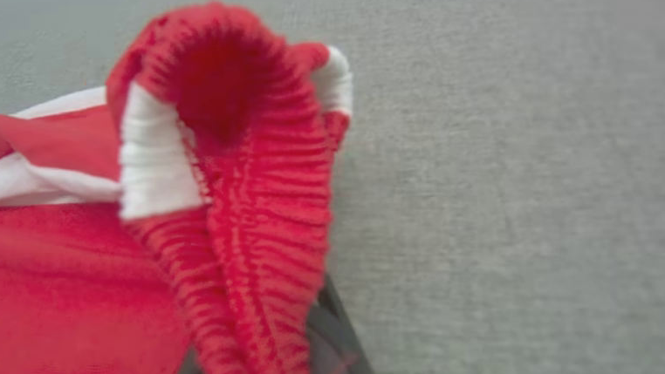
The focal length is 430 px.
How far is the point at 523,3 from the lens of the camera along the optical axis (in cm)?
19.2

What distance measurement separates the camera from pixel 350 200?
13.0 cm

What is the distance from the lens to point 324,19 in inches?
7.95

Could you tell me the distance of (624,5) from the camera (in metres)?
0.184

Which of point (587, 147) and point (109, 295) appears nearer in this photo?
point (109, 295)

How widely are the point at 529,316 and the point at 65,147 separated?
136 mm

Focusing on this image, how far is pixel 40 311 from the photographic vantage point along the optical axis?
0.348ft

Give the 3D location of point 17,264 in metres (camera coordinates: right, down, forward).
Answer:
(-0.094, 0.023, 0.113)

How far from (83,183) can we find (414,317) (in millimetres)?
100

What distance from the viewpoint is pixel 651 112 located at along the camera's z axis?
0.471 feet

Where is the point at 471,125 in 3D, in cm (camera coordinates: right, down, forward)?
(4.4, -2.0, 14.6)

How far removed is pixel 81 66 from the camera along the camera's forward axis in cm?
20.2

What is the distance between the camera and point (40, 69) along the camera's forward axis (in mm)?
206

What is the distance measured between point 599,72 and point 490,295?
96mm

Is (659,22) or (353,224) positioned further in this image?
(659,22)

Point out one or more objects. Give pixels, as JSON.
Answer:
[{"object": "waistband", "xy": [246, 206]}]

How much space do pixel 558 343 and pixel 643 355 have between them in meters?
0.017

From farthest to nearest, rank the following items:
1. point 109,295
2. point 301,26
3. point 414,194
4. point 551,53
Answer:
point 301,26
point 551,53
point 414,194
point 109,295
